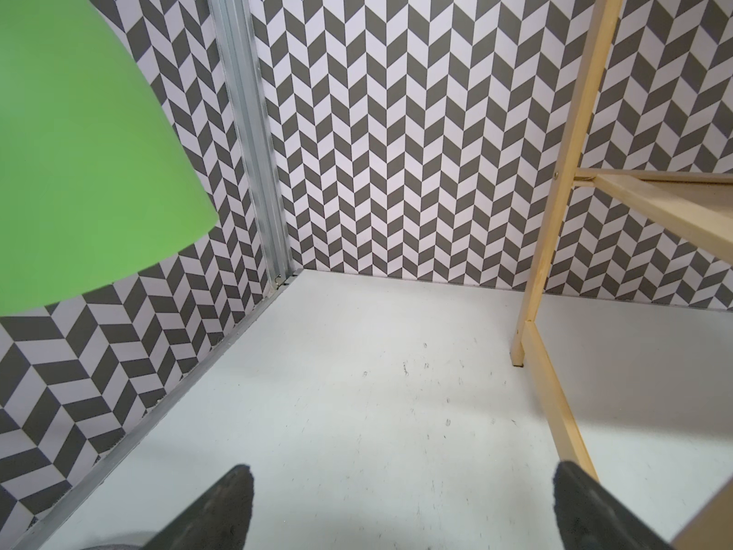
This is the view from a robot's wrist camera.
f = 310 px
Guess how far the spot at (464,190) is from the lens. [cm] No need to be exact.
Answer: 42
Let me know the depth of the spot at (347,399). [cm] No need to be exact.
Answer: 28
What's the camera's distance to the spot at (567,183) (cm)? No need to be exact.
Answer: 23
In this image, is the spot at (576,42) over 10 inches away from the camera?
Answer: yes
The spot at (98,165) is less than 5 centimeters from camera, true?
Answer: no
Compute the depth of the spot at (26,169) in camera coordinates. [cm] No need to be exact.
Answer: 9
